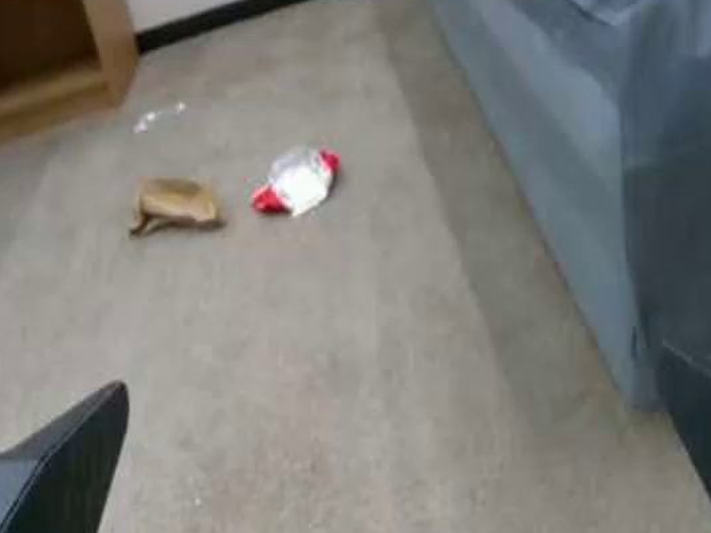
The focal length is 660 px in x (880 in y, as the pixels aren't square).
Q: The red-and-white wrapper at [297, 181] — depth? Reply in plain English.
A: Seen from the camera, the red-and-white wrapper at [297, 181] lies at a depth of 111.7cm.
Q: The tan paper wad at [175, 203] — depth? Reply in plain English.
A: Seen from the camera, the tan paper wad at [175, 203] lies at a depth of 113.2cm.
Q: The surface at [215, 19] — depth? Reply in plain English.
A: Seen from the camera, the surface at [215, 19] lies at a depth of 193.2cm.
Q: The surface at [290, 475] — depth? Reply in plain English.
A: Seen from the camera, the surface at [290, 475] lies at a depth of 70.9cm.
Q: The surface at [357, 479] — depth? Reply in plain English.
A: Seen from the camera, the surface at [357, 479] lies at a depth of 68.8cm.
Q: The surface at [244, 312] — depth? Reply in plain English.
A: Seen from the camera, the surface at [244, 312] lies at a depth of 94.1cm.
